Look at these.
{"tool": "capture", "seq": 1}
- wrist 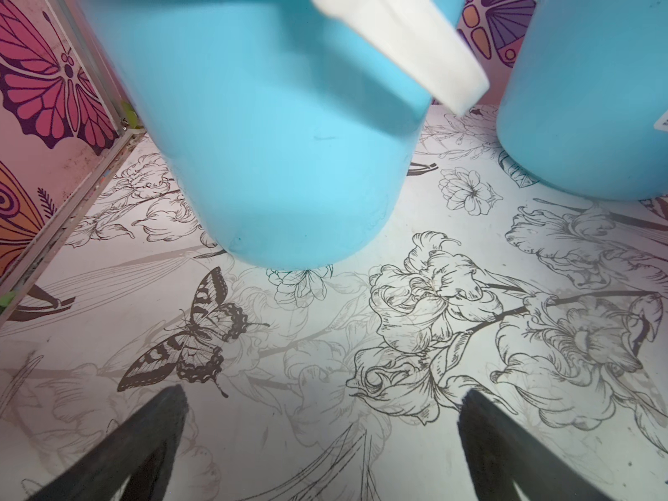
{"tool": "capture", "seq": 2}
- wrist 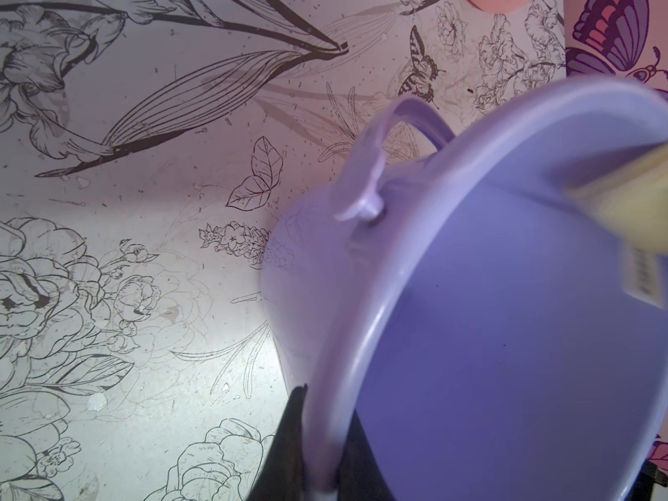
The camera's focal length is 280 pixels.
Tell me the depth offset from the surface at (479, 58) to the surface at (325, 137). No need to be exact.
-11 cm
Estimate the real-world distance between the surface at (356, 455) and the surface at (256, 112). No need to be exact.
24 cm
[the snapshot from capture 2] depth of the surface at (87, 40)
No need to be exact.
18 cm
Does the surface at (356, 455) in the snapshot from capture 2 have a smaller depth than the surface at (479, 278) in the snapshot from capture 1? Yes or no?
yes
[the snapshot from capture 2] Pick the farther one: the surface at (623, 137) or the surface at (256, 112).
the surface at (256, 112)
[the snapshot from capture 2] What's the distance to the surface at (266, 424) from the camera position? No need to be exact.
26 cm
